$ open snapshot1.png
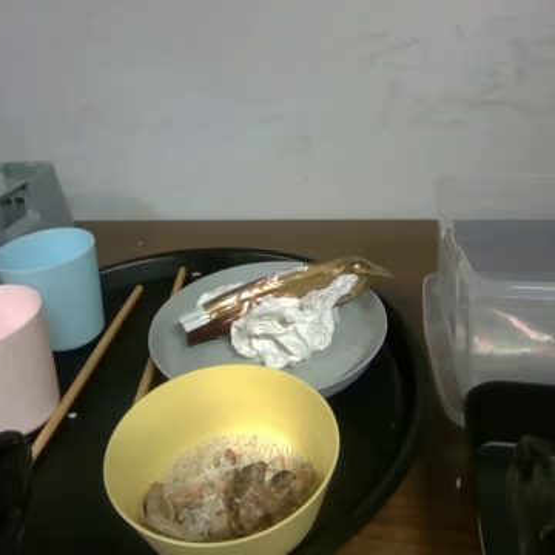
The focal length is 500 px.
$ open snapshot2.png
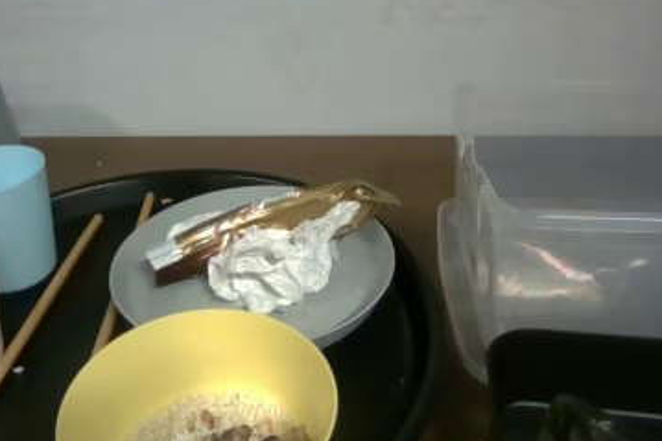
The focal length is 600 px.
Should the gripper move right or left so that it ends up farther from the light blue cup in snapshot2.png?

right

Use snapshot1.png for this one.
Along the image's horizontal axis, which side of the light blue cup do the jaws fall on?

right

